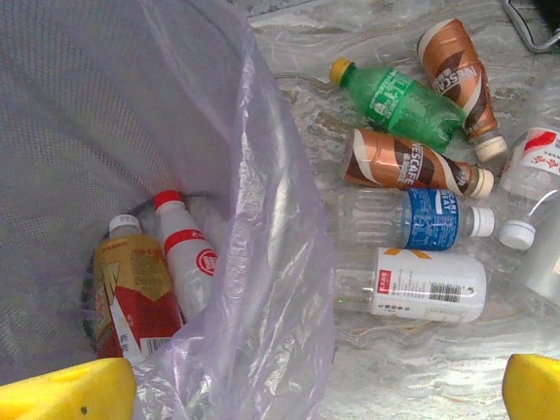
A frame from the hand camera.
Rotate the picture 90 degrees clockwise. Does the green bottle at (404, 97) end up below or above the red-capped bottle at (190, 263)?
below
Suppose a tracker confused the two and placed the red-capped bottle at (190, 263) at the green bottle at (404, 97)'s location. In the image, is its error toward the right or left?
right
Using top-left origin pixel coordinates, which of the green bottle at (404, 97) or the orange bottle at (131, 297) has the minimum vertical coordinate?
the green bottle
